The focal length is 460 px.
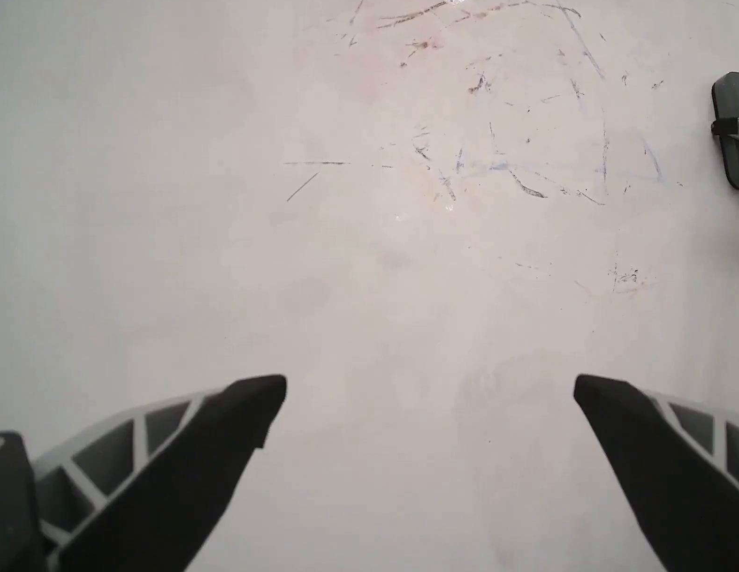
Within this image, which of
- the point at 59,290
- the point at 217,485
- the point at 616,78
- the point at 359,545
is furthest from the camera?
the point at 616,78

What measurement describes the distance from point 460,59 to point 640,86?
18.7 cm

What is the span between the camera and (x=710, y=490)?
0.204ft

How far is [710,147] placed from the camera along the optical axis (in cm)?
38.8

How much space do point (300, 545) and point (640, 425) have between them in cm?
24.0

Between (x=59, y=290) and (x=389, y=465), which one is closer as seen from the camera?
(x=59, y=290)

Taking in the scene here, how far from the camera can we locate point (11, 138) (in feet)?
0.774

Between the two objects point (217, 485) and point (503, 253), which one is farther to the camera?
point (503, 253)

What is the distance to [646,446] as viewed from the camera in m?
0.079

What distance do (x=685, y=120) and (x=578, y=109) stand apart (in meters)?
0.137

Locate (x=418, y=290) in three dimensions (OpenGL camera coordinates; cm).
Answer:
(3.1, -0.4, -29.6)

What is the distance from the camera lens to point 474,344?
30.4 cm

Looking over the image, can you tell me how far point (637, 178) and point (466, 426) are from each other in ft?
0.842

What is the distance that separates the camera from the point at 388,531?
278 mm

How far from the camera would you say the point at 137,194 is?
25.4cm

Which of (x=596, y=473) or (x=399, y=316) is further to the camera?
(x=596, y=473)

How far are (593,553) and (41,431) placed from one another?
1.227 feet

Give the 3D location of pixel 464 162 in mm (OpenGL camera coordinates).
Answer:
(66, 87, -312)

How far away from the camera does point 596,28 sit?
35.6 centimetres

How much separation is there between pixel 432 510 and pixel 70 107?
1.057 ft

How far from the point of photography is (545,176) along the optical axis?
330 millimetres

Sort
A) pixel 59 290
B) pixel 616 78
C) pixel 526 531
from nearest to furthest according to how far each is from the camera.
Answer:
1. pixel 59 290
2. pixel 526 531
3. pixel 616 78

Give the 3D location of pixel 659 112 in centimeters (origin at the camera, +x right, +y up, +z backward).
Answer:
(26.5, 16.0, -37.1)
